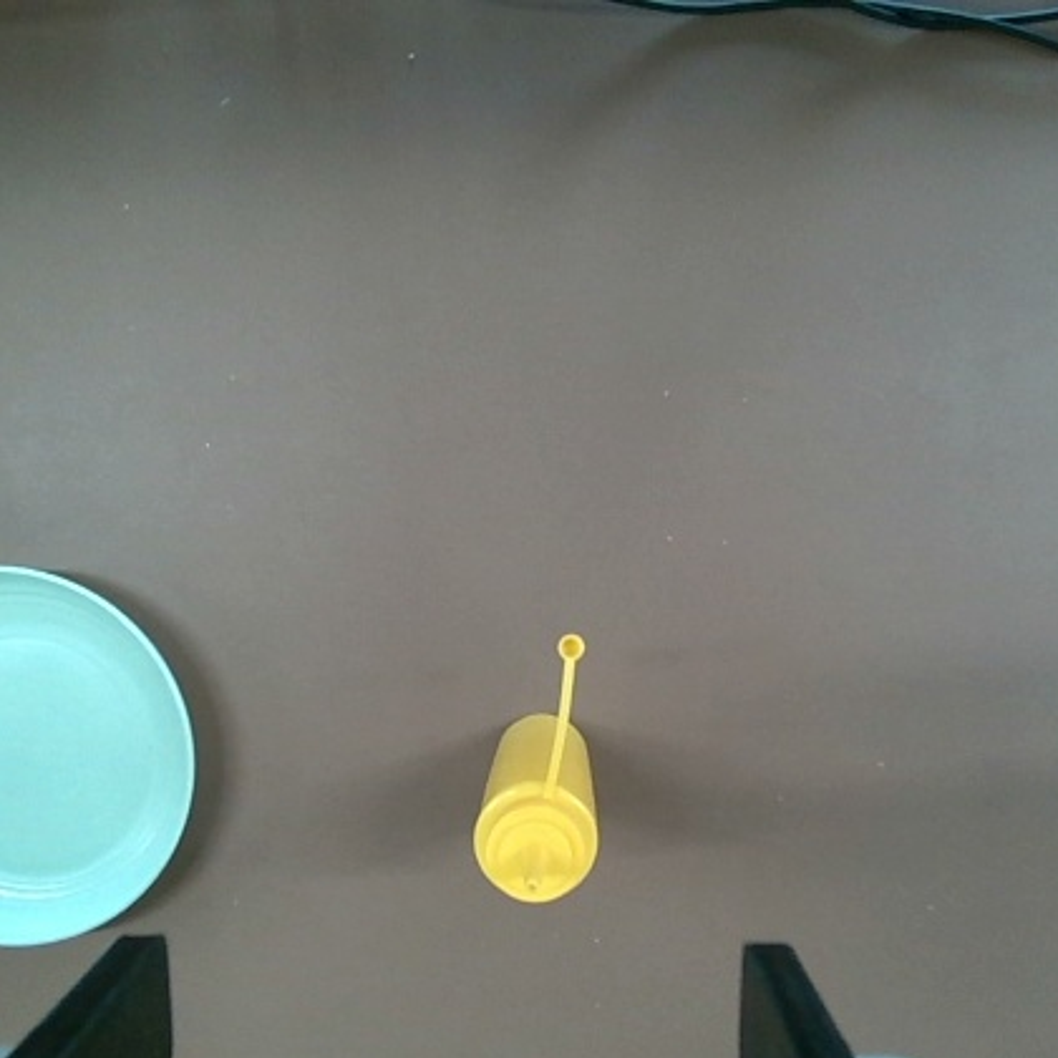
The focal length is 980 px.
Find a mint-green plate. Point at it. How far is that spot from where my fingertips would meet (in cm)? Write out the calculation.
Where the fingertips would meet: pixel (463, 963), depth ≈ 16.4 cm
Mint-green plate: pixel (3, 729), depth ≈ 51.5 cm
Ahead = object depth − fingertip depth = 51.5 − 16.4 = 35.1 cm
Right of the fingertips ≈ -26.8 cm
Down from the fingertips ≈ 0.4 cm
Straight-line distance = √(ahead² + right² + down²) = √(35.1² + (-26.8)² + 0.4²) = 44.2 cm
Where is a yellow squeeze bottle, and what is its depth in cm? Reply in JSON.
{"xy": [535, 837], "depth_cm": 36.4}
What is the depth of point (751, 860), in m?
0.52
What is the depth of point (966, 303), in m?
0.49
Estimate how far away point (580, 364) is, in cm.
49.6
